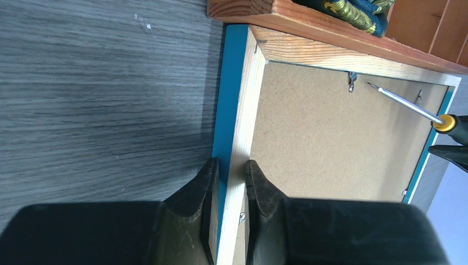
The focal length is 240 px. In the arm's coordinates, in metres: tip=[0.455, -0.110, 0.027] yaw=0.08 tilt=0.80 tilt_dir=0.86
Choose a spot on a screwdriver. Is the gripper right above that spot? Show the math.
Screwdriver: pixel (451, 124)
Where the gripper would land: (229, 162)
Gap right in the image ≈ 0.247 m
Gap up in the image ≈ -0.008 m (measured in the arm's xy plane; from this camera angle, the point appears above the landing spot)
Image right, in the arm's axes = (cos(yaw), sin(yaw)) = (cos(0.08), sin(0.08)) = (0.997, 0.080)
Image up, in the arm's axes = (-sin(yaw), cos(yaw)) = (-0.080, 0.997)
Move = gap right × image right + gap up × image up = 0.247 × (0.997, 0.080) + (-0.008) × (-0.080, 0.997) = (0.247, 0.012) m
New position = tip + move = (0.455, -0.110) + (0.247, 0.012) = (0.702, -0.098) m
Length of the move = √(0.247² + 0.012²) = 0.247 m
Lined up (within 0.02 m)? 0.247 ≥ 0.02, so no
